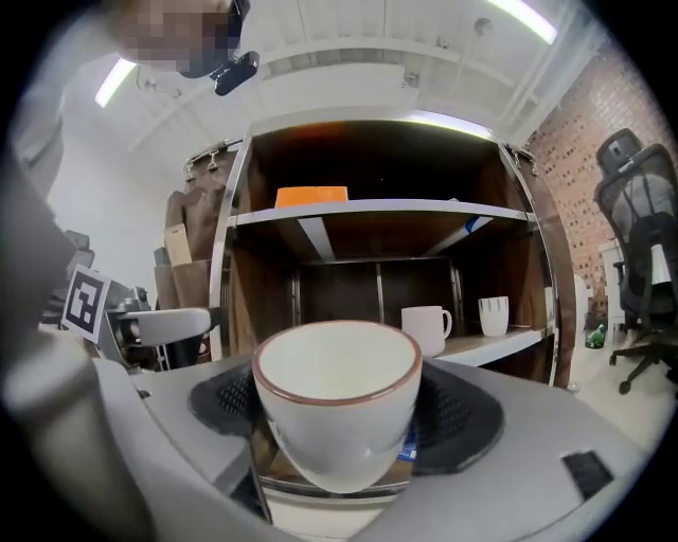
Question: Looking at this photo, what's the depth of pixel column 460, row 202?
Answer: 27.1 cm.

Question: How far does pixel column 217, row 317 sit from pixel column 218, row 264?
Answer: Looks like 10.0 cm.

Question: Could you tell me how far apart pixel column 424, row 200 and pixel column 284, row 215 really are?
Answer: Looks like 26.8 cm.

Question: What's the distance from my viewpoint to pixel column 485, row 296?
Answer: The camera is 46.6 cm from pixel column 485, row 296.

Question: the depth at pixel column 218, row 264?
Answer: Estimated at 24.1 cm.

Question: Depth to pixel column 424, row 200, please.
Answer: Somewhere near 27.3 cm.

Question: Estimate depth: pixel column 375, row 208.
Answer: Its depth is about 27.4 cm.

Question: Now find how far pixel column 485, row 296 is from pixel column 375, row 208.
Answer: Estimated: 54.1 cm.

